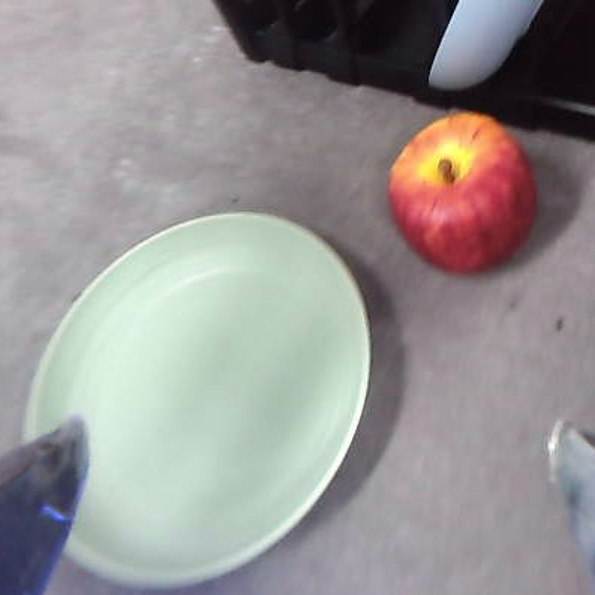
The apple lies to the gripper's right.
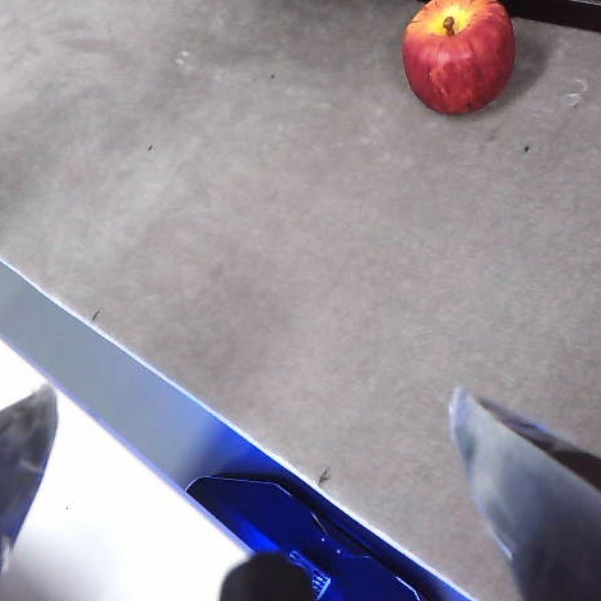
The apple lies to the gripper's right.
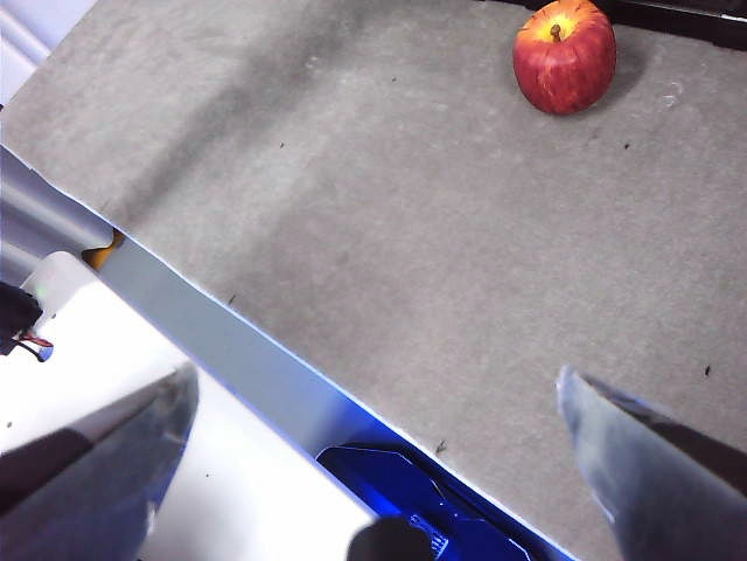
The apple lies to the gripper's right.
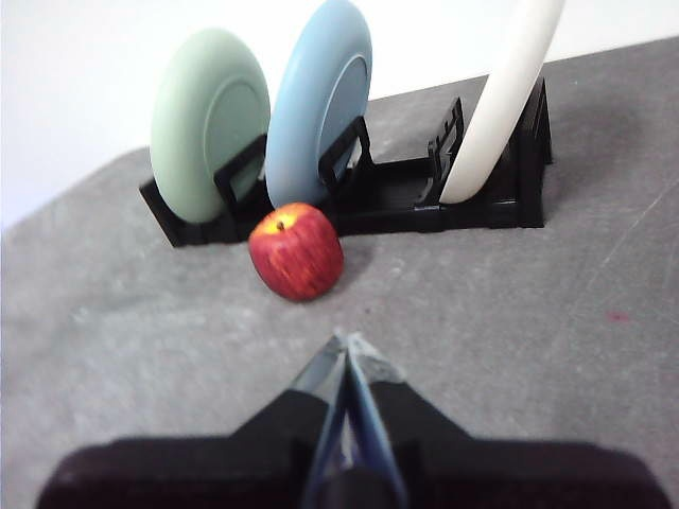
The apple lies to the gripper's left.
